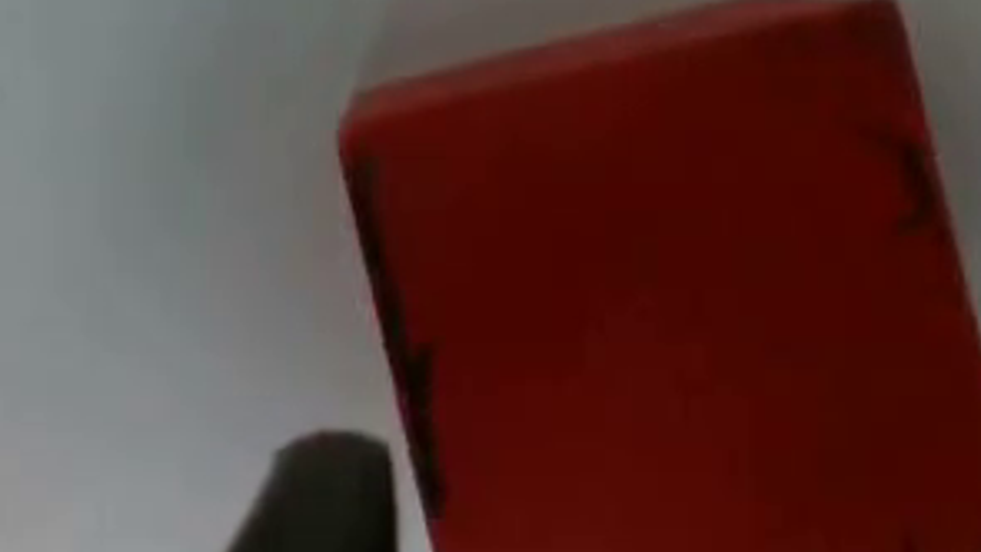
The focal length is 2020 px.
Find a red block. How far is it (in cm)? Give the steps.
Pixel: (686, 350)
Edge pixels: (402, 392), (957, 256)
Span in pixels = sqrt((957 - 402)^2 + (392 - 256)^2) = 571 px
Actual span: about 4.6 cm
Depth = focal length * actual span / span in pixels = 2020 * 4.6 / 571 = 16.3 cm
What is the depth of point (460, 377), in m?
0.16
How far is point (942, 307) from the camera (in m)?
0.16
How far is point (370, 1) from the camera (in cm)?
22.1
